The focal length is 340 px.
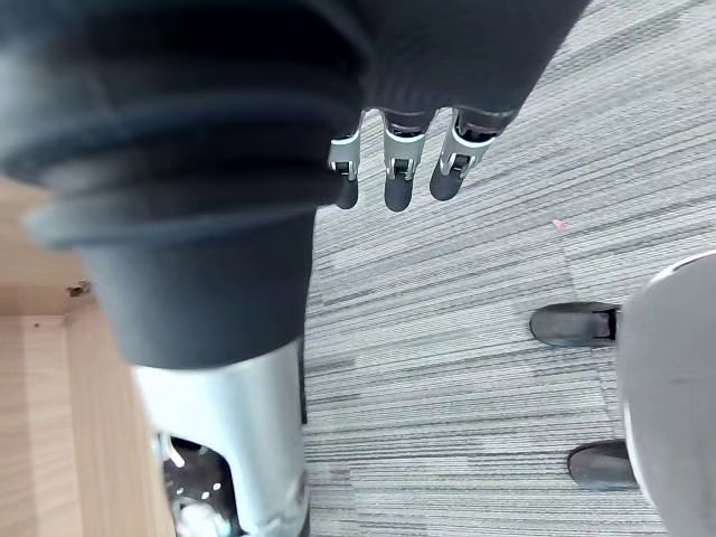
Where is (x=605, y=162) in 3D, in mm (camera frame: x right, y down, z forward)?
(412, -191, 536)

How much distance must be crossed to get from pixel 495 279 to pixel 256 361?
1.959 feet

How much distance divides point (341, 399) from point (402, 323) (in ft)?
0.711

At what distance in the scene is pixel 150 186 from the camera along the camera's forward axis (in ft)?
0.161

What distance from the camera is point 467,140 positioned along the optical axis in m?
0.130

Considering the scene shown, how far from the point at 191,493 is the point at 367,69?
0.096m

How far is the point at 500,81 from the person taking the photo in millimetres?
75

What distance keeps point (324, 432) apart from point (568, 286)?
55.6 cm

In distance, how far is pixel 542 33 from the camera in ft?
0.213

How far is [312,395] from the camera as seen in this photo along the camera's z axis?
29.91 inches

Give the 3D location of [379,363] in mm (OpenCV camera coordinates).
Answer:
(64, 167, 689)

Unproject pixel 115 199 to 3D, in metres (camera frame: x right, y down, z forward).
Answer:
(-0.034, -0.012, 0.049)

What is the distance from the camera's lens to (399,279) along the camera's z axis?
681mm

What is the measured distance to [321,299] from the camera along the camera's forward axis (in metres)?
0.768

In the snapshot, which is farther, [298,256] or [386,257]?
[386,257]

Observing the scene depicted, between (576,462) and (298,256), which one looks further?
(576,462)

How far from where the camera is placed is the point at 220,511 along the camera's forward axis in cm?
7.7

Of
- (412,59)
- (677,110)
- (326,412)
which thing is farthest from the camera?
(326,412)

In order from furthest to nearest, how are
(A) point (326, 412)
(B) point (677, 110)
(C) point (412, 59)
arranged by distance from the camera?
(A) point (326, 412), (B) point (677, 110), (C) point (412, 59)

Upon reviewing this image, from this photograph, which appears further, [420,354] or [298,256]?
[420,354]

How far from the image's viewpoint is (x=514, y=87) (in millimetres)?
78

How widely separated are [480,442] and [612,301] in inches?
12.46

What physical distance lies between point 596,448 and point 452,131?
23.41 inches
